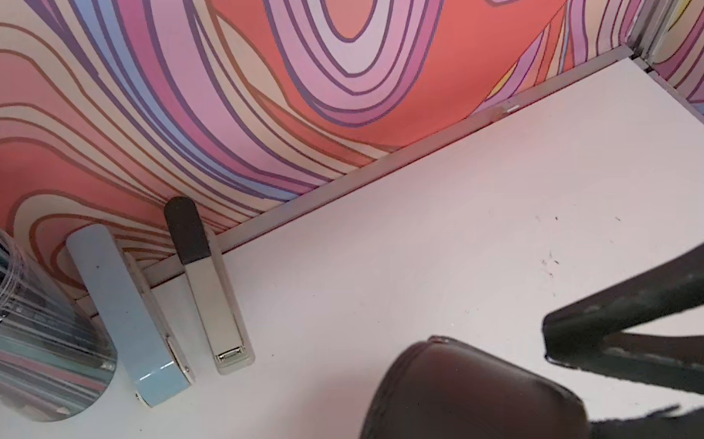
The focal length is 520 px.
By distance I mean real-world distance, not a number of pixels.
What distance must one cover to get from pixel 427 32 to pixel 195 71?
231 mm

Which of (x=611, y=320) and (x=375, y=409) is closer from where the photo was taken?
(x=375, y=409)

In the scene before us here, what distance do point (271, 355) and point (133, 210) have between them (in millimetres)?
174

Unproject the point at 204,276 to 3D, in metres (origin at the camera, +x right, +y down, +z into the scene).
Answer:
(-0.123, 0.050, 0.471)

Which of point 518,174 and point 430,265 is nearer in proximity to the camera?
point 430,265

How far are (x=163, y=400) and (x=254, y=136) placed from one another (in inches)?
9.42

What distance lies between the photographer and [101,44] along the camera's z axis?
0.417 m

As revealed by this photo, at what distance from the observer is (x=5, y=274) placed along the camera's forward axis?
0.355 meters

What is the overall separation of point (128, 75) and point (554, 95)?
482mm

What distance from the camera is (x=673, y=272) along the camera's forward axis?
3.92 inches

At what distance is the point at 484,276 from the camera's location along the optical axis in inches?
20.17

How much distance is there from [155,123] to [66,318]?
16.1 centimetres

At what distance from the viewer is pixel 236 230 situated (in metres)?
0.573

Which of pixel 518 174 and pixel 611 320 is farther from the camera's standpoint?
pixel 518 174

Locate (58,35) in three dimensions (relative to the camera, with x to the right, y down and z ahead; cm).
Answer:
(-18.9, -10.9, 40.0)

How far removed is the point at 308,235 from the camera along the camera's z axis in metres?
0.549

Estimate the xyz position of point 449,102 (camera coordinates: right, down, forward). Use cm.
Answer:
(12.1, -12.7, 63.3)

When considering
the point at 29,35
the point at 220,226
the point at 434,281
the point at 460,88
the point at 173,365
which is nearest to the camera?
the point at 29,35

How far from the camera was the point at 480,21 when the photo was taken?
0.579 meters

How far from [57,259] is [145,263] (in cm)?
7.5

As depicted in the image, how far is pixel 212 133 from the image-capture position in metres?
0.504

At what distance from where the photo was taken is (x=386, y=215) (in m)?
0.561

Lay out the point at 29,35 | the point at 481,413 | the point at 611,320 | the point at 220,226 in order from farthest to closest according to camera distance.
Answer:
1. the point at 220,226
2. the point at 29,35
3. the point at 611,320
4. the point at 481,413
